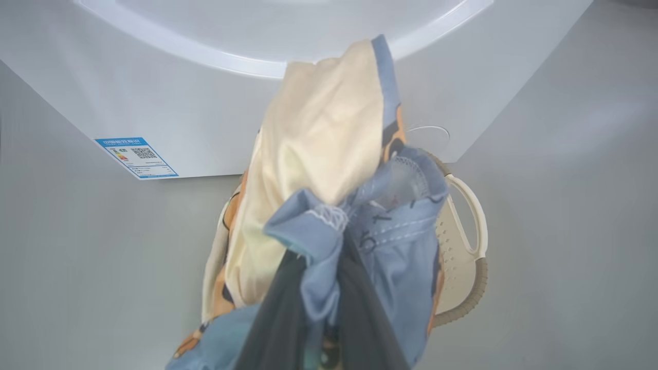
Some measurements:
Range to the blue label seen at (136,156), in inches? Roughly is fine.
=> Depth: 14 in.
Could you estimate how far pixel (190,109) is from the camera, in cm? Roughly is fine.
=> That's 29 cm.
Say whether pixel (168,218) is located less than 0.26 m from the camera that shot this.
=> no
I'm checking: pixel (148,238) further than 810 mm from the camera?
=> no
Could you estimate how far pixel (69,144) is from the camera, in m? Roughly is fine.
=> 0.44 m or so.
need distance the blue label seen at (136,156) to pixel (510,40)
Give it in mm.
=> Somewhere around 494 mm.
